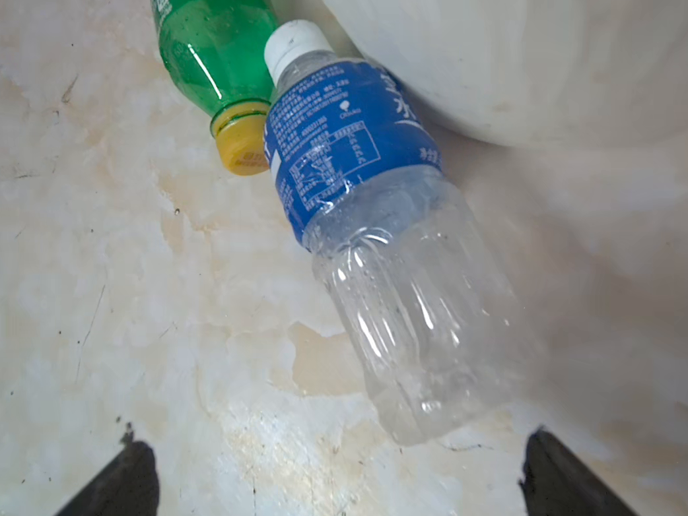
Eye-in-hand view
Query: Is the bottle at (209, 2) to the gripper's left or to its right?
Result: left
Query: How far is the blue label beyond where the jaws currently end, along the gripper axis (inches)? Number only.
Result: 3.3
Query: The blue label — how much sideways and how much up or down to line up (inches)?
Result: 0.2 to the right, 1.6 up
Query: Approach-axis distance from fingertips to the bottle at (209, 2), please. Use inches. Number only.
Result: 6.1
